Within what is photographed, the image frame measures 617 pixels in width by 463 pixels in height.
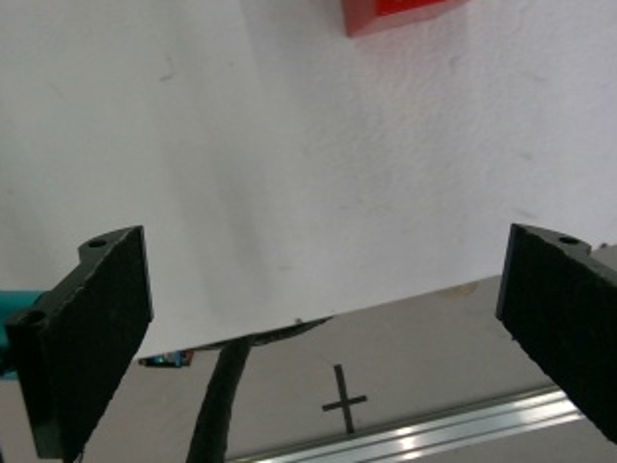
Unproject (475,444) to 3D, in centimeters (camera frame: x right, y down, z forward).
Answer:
(33.4, 42.7, 88.4)

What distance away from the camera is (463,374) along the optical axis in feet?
2.788

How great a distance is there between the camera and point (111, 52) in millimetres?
138

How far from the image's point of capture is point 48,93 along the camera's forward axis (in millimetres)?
139

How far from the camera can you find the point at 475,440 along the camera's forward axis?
2.897 feet

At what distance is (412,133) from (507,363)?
32.54 inches

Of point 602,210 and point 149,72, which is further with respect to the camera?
point 602,210

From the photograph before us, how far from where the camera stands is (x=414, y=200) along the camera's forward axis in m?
0.168

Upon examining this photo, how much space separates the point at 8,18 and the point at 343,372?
773mm

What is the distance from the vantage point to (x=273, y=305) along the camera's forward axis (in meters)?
0.174

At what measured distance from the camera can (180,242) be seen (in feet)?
0.528

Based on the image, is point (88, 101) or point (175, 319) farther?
point (175, 319)

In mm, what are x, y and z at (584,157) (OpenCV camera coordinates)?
(106, -29, 173)

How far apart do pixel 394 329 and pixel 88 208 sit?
28.08 inches

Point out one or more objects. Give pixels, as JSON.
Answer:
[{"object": "red cube", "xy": [398, 12]}]

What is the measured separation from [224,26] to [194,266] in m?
0.087

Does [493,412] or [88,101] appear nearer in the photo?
[88,101]

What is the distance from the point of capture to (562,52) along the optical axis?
0.525ft
